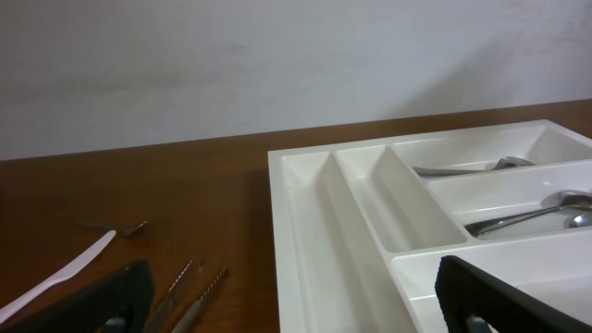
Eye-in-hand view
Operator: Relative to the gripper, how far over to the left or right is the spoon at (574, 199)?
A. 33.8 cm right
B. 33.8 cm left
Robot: A.
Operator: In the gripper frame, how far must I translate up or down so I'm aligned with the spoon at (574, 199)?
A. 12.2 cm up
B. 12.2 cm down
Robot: B.
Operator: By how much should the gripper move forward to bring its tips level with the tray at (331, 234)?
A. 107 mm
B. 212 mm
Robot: B.
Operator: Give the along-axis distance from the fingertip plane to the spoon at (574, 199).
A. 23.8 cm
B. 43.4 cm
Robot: A.
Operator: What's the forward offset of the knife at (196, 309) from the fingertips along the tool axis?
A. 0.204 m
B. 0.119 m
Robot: B.
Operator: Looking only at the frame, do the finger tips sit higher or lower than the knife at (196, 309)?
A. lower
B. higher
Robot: B.
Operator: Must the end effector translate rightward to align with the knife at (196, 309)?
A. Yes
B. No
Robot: B.
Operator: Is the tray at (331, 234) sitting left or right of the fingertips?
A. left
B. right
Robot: B.
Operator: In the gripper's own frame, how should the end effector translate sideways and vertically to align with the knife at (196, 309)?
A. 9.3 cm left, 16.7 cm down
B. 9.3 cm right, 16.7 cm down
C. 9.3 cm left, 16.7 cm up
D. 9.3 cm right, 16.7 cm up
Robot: A.
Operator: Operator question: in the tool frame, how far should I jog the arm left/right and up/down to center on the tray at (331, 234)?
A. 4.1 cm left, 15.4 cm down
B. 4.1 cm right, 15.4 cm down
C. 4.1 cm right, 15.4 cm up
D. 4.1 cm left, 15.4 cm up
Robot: B.
